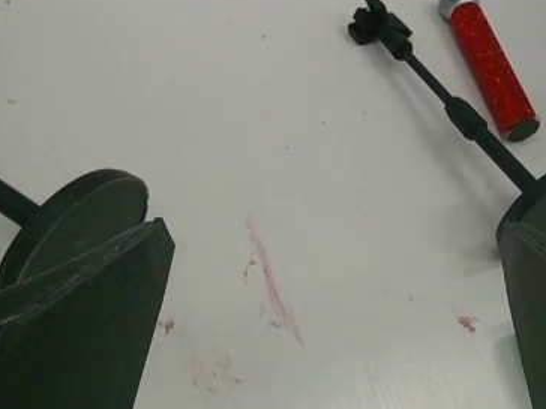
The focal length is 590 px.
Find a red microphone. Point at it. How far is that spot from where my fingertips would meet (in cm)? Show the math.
Where the fingertips would meet: pixel (334, 238), depth ≈ 14.9 cm
Red microphone: pixel (510, 105), depth ≈ 61.1 cm
Ahead = object depth - fingertip depth = 61.1 - 14.9 = 46.2 cm
Right of the fingertips ≈ 16.4 cm
Down from the fingertips ≈ -8.0 cm
Total distance = √(ahead² + right² + down²) = √(46.2² + 16.4² + (-8.0)²) = 49.7 cm
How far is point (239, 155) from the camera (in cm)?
50.8
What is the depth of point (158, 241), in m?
0.144
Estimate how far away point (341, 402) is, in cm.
40.0
